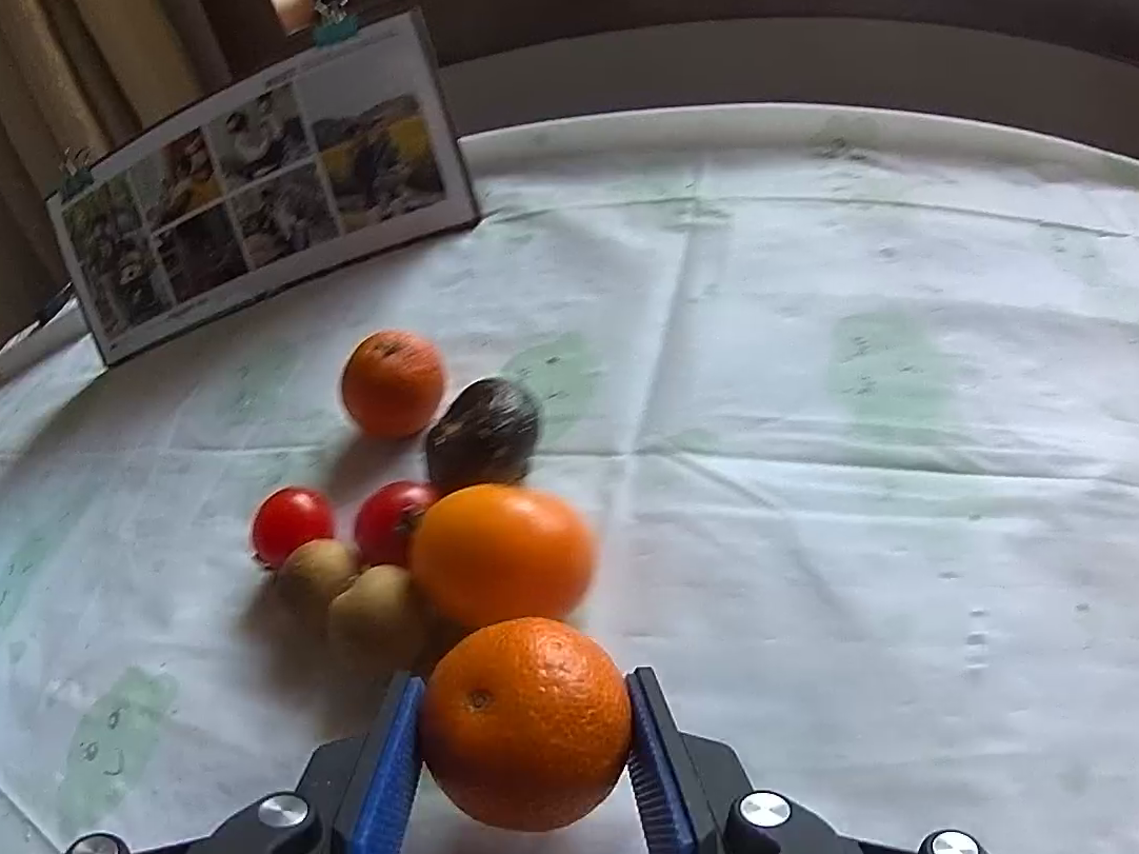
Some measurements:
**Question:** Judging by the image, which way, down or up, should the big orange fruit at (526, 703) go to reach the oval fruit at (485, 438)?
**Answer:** Up

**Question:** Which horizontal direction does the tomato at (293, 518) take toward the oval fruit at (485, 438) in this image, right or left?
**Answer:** Right

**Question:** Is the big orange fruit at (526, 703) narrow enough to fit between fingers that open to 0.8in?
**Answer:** No

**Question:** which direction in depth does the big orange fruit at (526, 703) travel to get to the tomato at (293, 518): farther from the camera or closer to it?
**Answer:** Farther

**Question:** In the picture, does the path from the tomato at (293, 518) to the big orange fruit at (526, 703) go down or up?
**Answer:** Down

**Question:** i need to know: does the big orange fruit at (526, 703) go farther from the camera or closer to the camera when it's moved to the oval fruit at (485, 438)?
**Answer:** Farther

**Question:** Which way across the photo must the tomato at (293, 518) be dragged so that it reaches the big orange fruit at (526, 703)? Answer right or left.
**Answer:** Right

